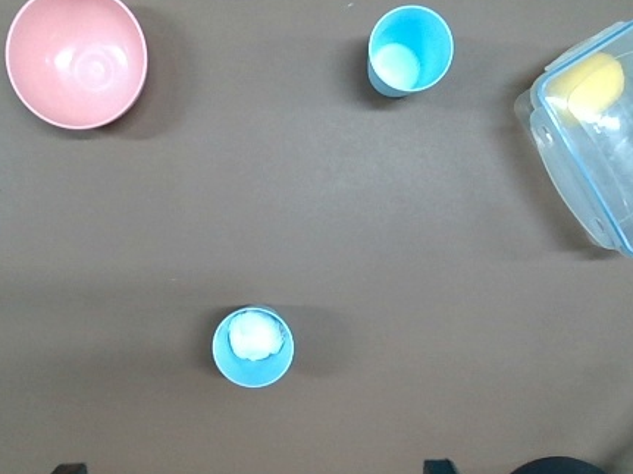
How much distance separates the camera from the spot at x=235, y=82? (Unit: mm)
592
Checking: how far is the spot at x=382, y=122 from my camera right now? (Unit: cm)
60.2
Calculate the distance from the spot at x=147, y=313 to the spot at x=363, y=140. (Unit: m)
0.294
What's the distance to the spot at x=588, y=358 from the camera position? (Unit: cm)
62.7
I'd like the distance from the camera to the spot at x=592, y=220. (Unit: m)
0.573
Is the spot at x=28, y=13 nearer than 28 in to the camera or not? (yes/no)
Yes.
